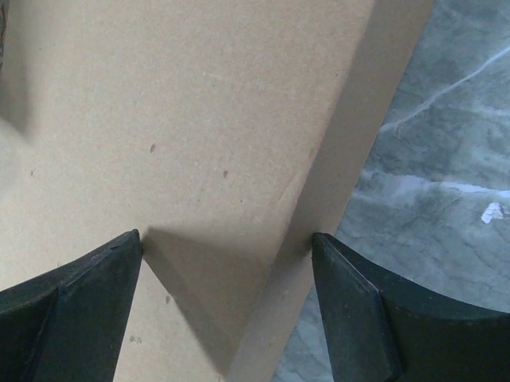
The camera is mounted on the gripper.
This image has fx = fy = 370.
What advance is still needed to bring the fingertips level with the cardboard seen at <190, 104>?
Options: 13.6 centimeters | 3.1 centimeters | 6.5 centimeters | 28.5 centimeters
3.1 centimeters
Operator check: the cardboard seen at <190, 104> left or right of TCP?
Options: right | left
left
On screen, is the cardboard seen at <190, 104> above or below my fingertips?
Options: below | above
above
